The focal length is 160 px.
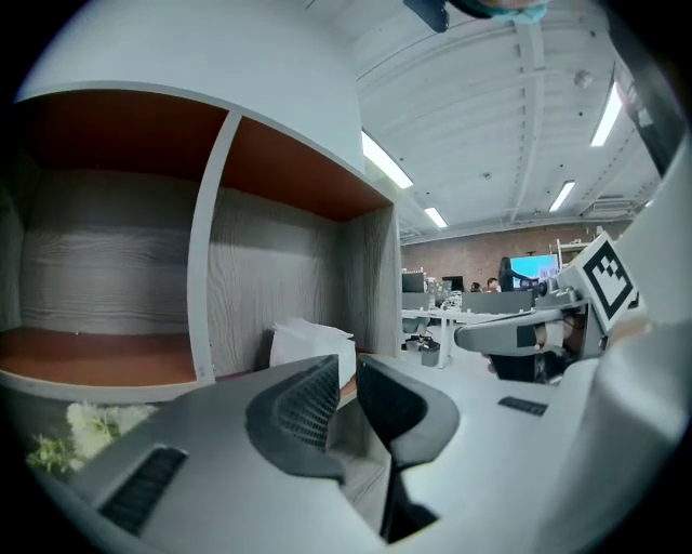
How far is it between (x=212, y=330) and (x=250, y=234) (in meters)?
0.139

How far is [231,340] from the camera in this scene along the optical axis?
0.600 feet

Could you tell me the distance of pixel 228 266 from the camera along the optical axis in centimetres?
18.7

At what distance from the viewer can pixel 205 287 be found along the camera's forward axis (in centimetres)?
7.8

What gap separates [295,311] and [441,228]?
14.484 ft

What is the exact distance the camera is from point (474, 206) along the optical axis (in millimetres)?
2607

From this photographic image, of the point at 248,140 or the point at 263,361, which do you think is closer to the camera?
the point at 248,140

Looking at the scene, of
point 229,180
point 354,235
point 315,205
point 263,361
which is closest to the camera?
point 229,180

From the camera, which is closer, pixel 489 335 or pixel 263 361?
pixel 489 335

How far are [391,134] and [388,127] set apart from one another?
112mm

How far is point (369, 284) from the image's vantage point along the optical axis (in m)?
0.287

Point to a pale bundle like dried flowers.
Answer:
(76, 427)

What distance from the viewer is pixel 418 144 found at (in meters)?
1.541

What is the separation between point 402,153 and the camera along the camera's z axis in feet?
5.648

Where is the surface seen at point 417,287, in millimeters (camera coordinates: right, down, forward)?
(935, 142, 2024)

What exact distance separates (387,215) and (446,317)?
1.719 m

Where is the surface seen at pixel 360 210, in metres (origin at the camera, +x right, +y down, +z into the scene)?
(0.026, -0.119, 0.282)

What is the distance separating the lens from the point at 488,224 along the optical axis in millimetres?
3178
